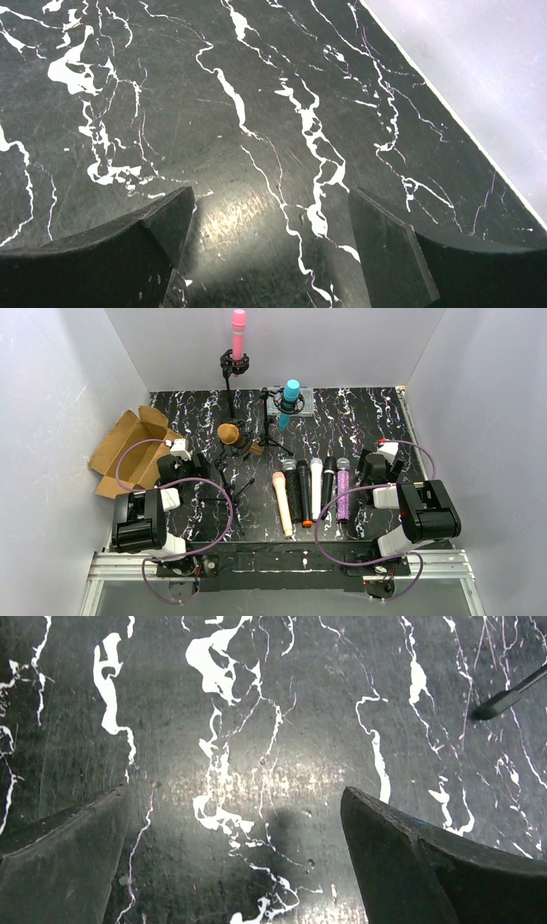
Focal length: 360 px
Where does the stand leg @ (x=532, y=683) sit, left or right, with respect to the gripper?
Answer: Going by the photo, right.
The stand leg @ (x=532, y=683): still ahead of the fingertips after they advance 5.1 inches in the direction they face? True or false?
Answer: False.
